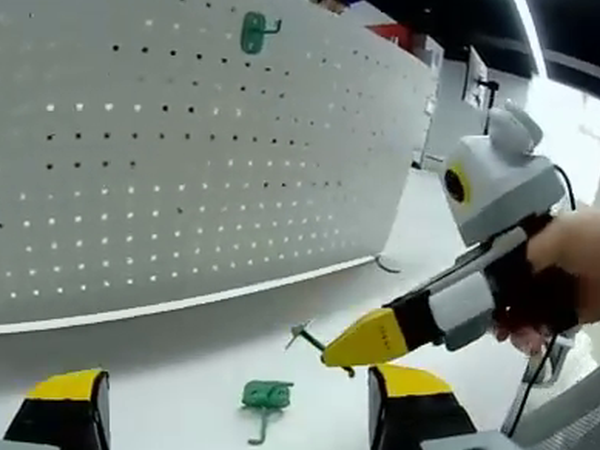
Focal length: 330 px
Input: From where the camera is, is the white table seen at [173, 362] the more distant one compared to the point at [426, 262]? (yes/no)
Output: No
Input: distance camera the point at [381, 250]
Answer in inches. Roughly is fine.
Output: 25 inches.
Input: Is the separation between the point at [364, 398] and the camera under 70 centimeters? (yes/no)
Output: Yes
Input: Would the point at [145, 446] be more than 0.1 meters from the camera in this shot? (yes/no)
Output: Yes
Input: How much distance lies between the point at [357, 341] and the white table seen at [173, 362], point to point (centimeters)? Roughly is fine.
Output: It's about 21 centimeters.
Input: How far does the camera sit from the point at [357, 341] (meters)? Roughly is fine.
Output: It's about 0.16 meters away.
